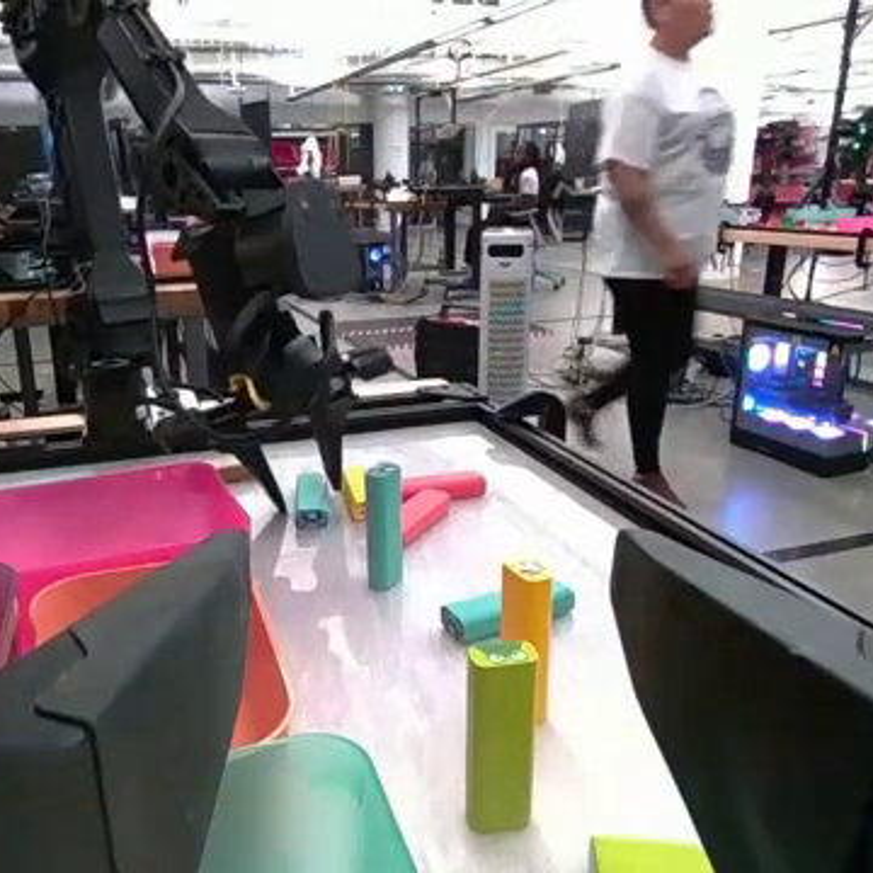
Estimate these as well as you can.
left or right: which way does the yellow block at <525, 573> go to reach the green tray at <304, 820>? Left
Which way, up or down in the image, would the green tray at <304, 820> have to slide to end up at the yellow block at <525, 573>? Up
